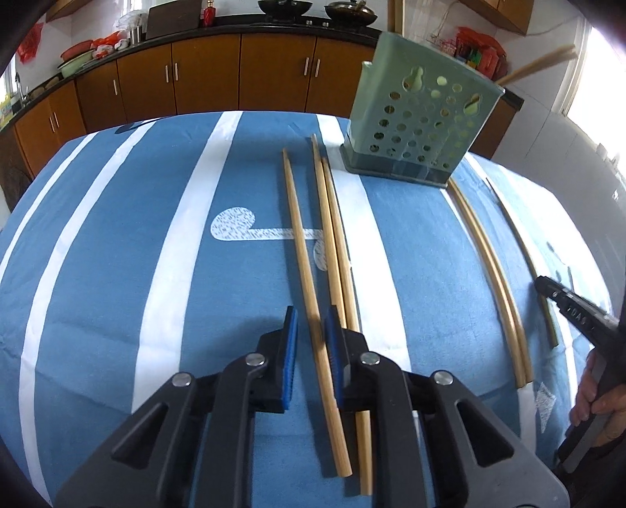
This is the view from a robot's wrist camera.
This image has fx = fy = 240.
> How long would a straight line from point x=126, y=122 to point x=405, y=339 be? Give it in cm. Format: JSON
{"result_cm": 174.9}
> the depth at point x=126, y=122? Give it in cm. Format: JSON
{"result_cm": 100.0}
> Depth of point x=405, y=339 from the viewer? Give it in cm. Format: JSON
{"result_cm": 13.6}
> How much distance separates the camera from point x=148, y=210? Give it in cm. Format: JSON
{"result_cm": 16.4}
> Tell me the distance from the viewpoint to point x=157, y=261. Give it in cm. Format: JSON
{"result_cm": 14.0}
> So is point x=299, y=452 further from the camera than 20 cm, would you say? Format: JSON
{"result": false}
